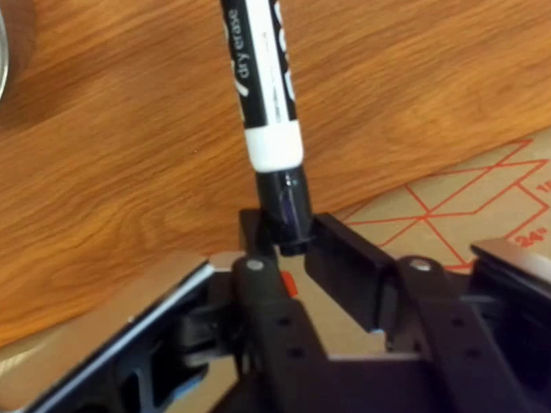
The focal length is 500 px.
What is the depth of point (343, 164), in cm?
29.9
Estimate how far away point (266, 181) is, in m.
0.158
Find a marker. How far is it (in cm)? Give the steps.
Pixel: (268, 114)
Edge pixels: (239, 98), (293, 89)
Span in the image = sqrt((293 - 239)**2 + (98 - 89)**2) = 55 px
Actual span ~ 1.6 cm
Distance = focal length * actual span / span in the image = 500 * 1.6 / 55 = 14.5 cm
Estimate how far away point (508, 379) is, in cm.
7.8
